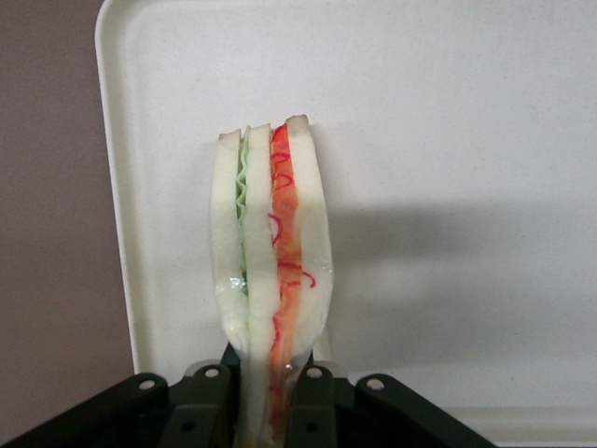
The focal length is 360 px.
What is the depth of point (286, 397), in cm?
11.6
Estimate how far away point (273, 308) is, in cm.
12.3
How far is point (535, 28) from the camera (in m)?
0.187
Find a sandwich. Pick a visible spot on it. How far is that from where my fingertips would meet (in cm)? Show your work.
Where the fingertips would meet: at (274, 344), depth: about 16.3 cm
Sandwich: at (270, 252), depth: about 12.7 cm
Ahead = object depth - fingertip depth = 12.7 - 16.3 = -3.6 cm
Right of the fingertips: about 0.2 cm
Down from the fingertips: about -4.4 cm
Distance = sqrt(ahead^2 + right^2 + down^2) = sqrt((-3.6)^2 + 0.2^2 + (-4.4)^2) = 5.7 cm
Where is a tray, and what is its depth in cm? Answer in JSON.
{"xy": [448, 140], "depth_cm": 19.8}
